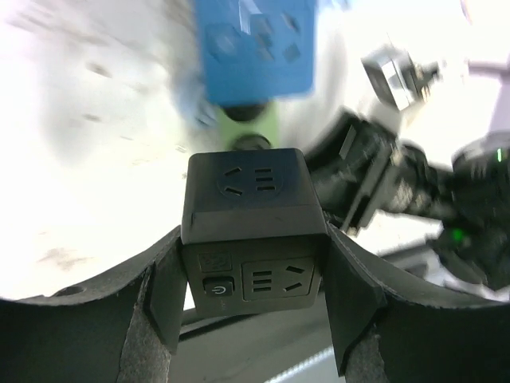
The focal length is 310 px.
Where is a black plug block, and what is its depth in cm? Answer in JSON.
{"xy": [253, 230], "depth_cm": 11.9}
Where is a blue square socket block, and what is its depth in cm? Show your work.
Position in the image: (257, 43)
Endpoints: (201, 53), (313, 53)
Size in the image = 313 - 201 = 112 px
Real size ≈ 5.9 cm
Distance from the camera = focal length × real size / size in the image = 310 × 5.9 / 112 = 16.3 cm
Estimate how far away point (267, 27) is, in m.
0.156
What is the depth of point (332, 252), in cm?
12.3
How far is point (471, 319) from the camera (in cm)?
4.5
